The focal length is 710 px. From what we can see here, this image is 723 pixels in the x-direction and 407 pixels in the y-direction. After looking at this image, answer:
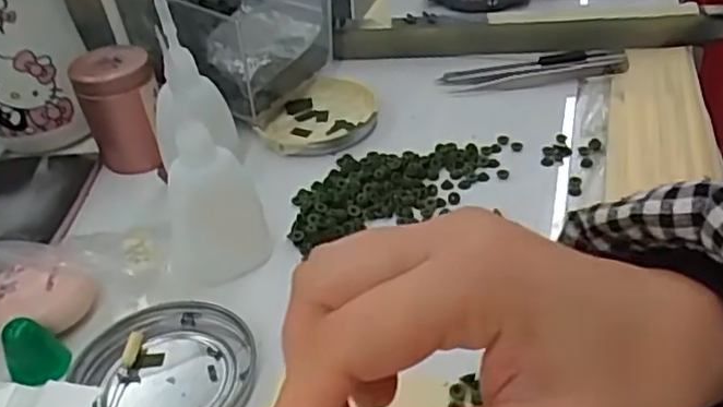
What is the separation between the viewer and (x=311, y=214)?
0.390 metres

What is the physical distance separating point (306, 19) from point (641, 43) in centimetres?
24.1

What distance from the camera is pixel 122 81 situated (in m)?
0.411

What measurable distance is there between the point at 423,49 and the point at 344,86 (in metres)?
0.074

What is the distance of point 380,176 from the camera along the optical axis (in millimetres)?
407

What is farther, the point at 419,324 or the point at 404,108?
the point at 404,108

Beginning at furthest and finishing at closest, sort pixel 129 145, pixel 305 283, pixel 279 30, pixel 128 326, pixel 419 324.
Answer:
1. pixel 279 30
2. pixel 129 145
3. pixel 128 326
4. pixel 305 283
5. pixel 419 324

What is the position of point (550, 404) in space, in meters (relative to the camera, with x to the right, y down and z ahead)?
(0.047, 0.050, 0.173)

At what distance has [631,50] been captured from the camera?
1.660 feet

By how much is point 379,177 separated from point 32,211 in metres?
0.195

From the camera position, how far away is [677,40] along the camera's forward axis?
49.8 cm

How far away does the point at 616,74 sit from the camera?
0.475m

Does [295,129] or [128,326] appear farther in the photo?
[295,129]

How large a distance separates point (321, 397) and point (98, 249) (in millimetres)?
237

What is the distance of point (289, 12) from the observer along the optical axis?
0.491m

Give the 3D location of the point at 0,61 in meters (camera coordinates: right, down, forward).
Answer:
(-0.207, -0.081, 0.430)

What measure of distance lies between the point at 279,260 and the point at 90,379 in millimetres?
103

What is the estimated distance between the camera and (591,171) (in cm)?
39.9

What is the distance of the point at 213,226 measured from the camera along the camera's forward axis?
1.148 ft

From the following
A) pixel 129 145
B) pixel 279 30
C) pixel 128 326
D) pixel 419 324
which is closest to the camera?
pixel 419 324

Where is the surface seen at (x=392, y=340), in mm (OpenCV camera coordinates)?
(8, 33, 170)

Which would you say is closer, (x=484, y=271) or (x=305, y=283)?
(x=484, y=271)

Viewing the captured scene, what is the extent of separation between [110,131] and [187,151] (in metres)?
0.129
